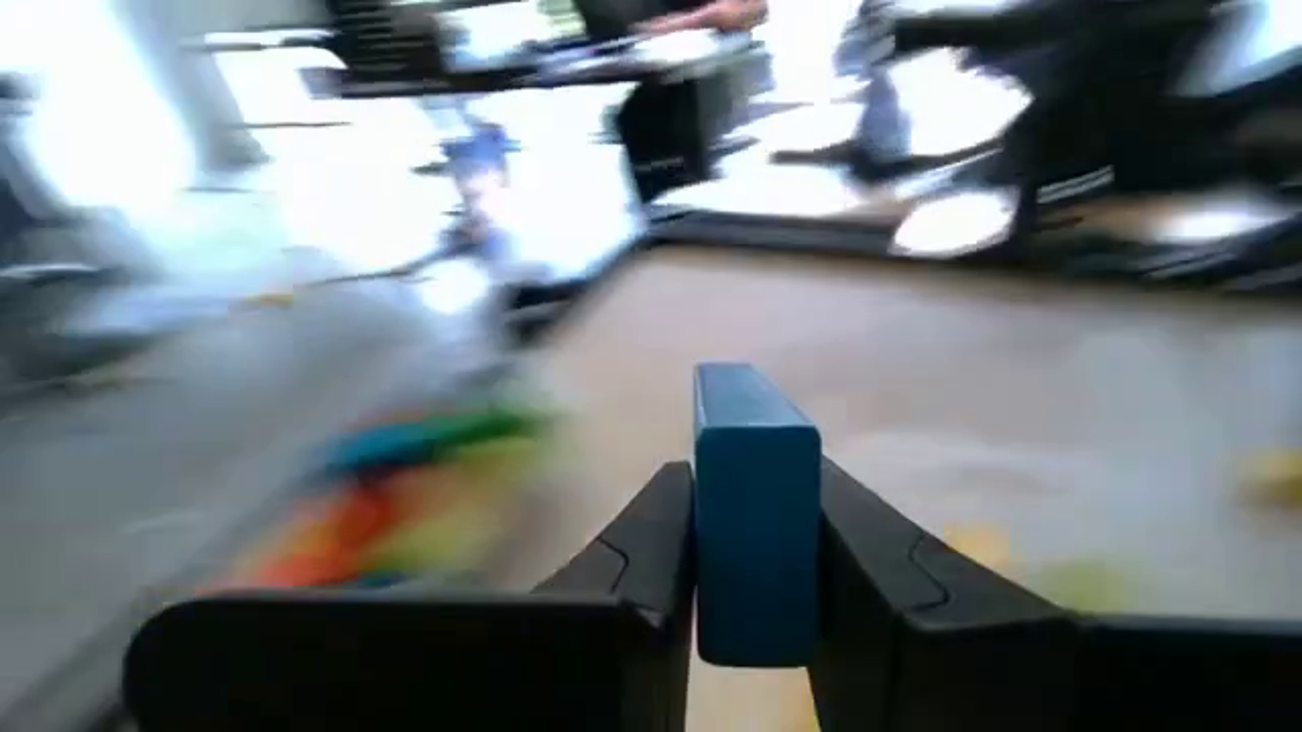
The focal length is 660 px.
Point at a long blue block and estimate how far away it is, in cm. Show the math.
Position in the image: (757, 438)
Edge pixels: (696, 515), (818, 515)
Size in pixels = 818 - 696 = 122 px
Physical size ≈ 1.5 cm
Depth = focal length · physical size / size in pixels = 660 · 1.5 / 122 = 8.1 cm
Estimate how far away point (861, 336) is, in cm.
53.3
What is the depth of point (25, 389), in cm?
228.7
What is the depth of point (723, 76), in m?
2.287
